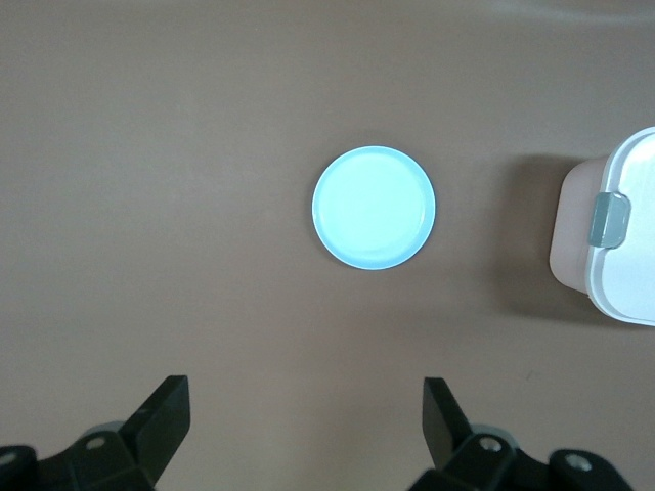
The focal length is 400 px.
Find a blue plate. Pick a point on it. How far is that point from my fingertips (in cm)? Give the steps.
Where the fingertips would meet: at (305, 399), depth ≈ 16.4 cm
Blue plate: at (375, 208), depth ≈ 61.1 cm
Ahead = object depth - fingertip depth = 61.1 - 16.4 = 44.7 cm
Right of the fingertips ≈ 7.8 cm
Down from the fingertips ≈ -12.6 cm
Straight-line distance = √(ahead² + right² + down²) = √(44.7² + 7.8² + (-12.6)²) = 47.1 cm
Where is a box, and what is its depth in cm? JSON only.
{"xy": [614, 240], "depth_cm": 46.5}
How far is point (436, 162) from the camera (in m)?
0.611
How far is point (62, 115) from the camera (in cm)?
59.8
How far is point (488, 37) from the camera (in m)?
0.595
